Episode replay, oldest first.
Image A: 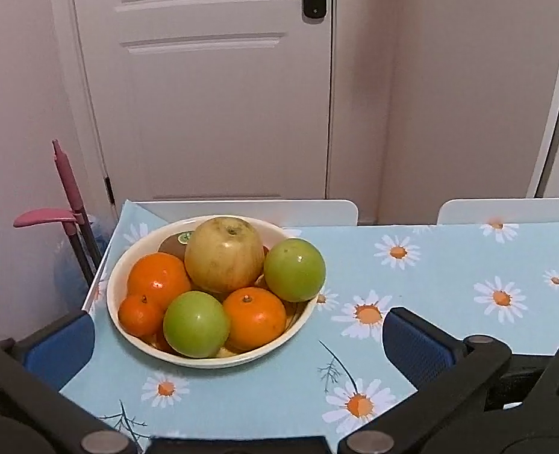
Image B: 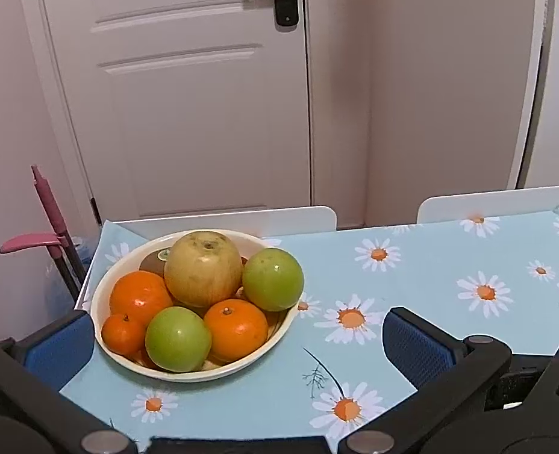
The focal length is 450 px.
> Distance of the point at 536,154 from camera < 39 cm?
No.
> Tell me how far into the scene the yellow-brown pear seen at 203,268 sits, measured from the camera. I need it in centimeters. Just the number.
38.1
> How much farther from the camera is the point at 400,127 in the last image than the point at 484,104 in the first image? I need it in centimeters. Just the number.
38.1
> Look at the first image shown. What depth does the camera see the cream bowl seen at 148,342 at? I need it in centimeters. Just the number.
36.8
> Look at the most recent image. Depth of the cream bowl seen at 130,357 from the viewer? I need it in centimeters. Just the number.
36.7
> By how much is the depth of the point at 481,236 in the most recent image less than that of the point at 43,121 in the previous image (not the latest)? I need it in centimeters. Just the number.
60.3
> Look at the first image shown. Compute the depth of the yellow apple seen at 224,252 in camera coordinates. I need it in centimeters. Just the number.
37.9
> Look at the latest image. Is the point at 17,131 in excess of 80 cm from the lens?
Yes.
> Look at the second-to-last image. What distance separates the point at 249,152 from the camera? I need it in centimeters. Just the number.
143.8
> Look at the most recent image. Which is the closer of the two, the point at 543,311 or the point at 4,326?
point at 543,311
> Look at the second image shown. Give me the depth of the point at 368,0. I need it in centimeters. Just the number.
116.0
